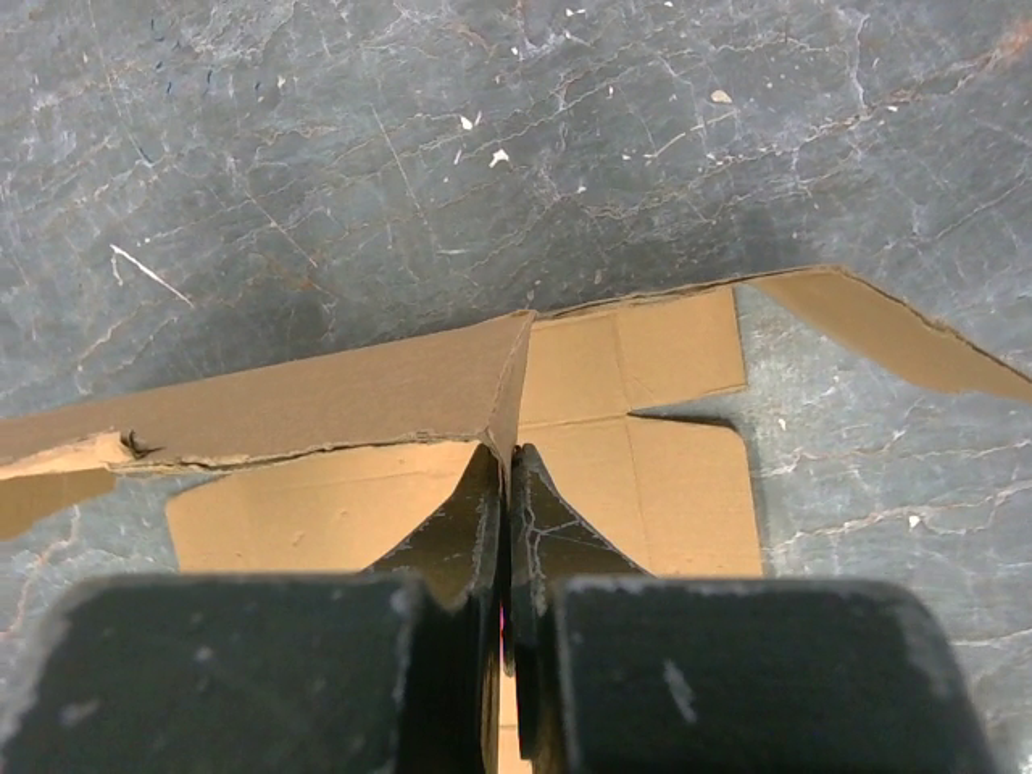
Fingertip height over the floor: 19 centimeters
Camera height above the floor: 33 centimeters
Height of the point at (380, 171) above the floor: 0 centimeters
